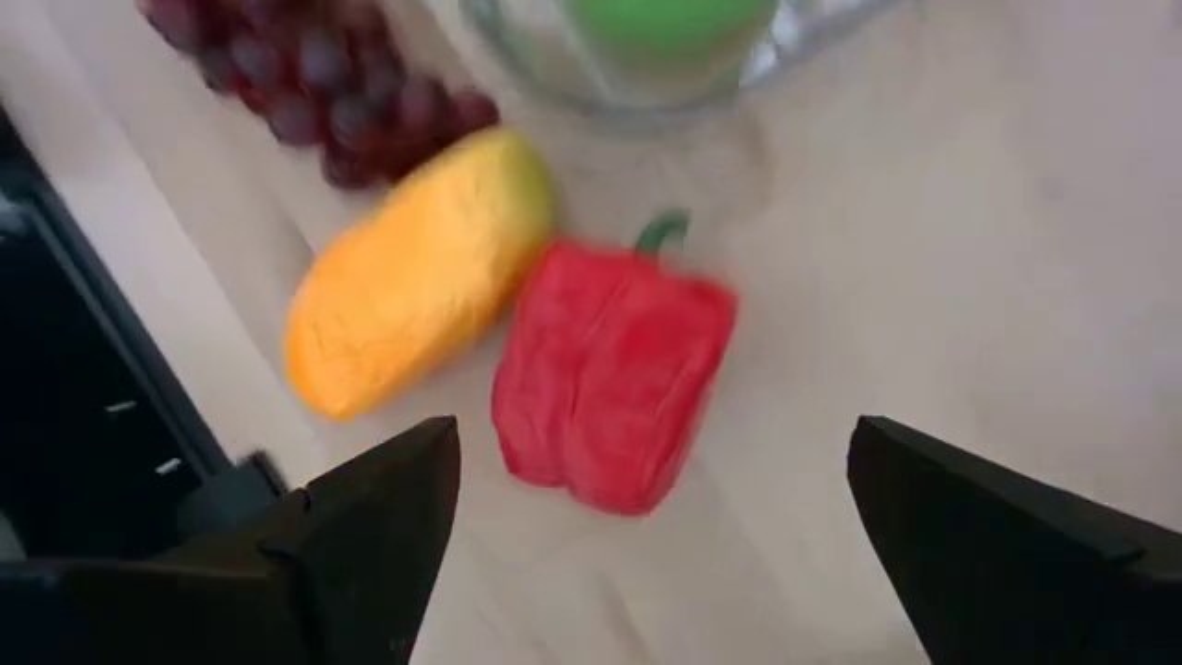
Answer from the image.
width of the red pepper at (621, 324):
2.5 inches
depth reading for the red pepper at (621, 324):
7.0 inches
the red pepper at (621, 324) maximum length:
4.0 inches
